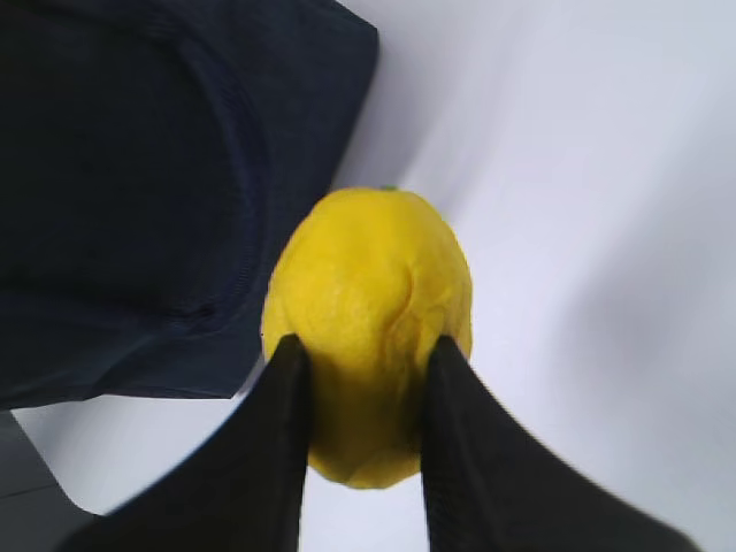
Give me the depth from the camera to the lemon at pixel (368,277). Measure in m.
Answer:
0.105m
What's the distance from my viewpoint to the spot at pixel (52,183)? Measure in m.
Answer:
0.181m
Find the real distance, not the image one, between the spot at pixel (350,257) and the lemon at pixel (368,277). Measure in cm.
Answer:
0.6cm
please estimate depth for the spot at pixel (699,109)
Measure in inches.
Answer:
9.7in
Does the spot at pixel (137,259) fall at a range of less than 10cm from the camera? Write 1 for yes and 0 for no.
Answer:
0
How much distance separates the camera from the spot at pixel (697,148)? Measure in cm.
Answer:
24.5cm
